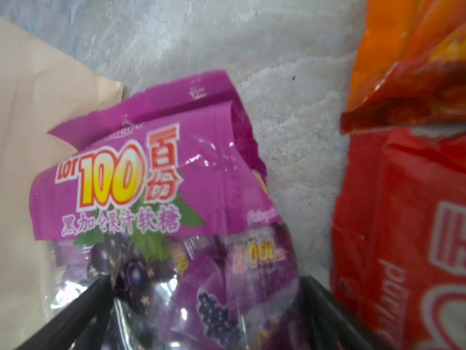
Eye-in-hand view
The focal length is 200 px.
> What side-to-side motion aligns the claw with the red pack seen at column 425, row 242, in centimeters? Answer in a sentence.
For the fingers to line up with the red pack seen at column 425, row 242, the hand should shift 6 centimeters right.
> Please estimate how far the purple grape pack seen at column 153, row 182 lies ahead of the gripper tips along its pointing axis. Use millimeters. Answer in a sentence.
The approach-axis offset between the TCP and the purple grape pack seen at column 153, row 182 is 10 millimeters.
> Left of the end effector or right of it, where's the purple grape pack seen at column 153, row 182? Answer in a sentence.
With the gripper as reference, the purple grape pack seen at column 153, row 182 sits to the left.
